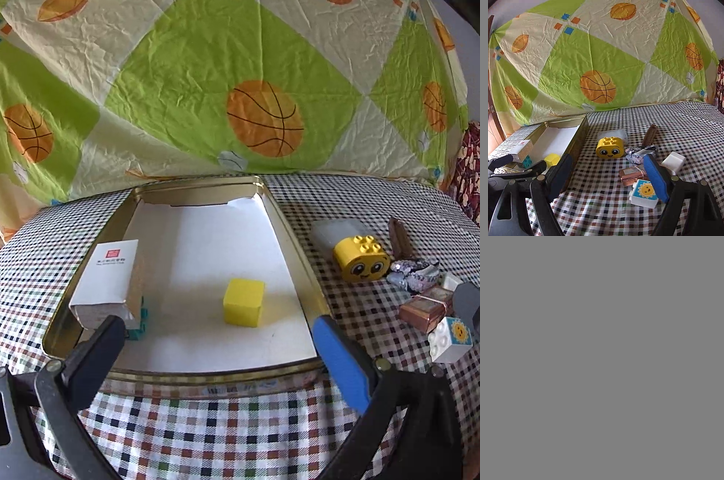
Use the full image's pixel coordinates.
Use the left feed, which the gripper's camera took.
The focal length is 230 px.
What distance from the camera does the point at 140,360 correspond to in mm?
142

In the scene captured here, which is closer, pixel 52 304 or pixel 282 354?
pixel 282 354

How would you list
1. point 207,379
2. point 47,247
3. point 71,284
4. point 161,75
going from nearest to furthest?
point 207,379 → point 71,284 → point 47,247 → point 161,75

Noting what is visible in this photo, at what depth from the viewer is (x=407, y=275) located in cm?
19.5

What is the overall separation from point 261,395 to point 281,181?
406 mm

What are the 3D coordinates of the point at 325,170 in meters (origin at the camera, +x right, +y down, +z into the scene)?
(0.202, -0.161, 0.483)

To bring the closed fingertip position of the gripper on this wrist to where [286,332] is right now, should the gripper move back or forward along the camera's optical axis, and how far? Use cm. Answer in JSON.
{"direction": "forward", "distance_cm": 4.0}

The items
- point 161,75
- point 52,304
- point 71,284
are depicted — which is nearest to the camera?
point 71,284

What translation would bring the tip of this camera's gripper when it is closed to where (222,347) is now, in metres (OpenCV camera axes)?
(0.001, 0.040, 0.029)

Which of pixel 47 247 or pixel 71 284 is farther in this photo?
pixel 47 247

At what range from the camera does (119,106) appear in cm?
33.3

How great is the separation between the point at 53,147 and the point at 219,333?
50.0 cm

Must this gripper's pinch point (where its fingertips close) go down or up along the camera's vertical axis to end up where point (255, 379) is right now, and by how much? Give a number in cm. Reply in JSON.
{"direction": "down", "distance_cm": 3.3}

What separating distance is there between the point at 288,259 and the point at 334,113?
14.56 inches

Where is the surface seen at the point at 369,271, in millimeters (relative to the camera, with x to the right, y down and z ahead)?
(140, 31, 212)

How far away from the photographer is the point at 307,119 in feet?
1.31

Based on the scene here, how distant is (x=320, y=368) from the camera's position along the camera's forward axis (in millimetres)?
108

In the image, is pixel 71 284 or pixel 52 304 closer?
pixel 71 284

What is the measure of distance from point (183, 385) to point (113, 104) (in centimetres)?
46.3

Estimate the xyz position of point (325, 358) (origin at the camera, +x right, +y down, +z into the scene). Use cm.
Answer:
(4.2, 5.6, 9.2)

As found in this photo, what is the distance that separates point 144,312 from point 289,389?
129mm

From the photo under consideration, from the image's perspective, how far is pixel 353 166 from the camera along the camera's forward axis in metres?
0.48

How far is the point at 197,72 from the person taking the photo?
32.1 centimetres

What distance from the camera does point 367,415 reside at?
4.4 centimetres

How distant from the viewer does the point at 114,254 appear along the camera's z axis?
158mm

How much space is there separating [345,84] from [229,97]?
0.843 ft

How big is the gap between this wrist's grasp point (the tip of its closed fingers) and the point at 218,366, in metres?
0.05
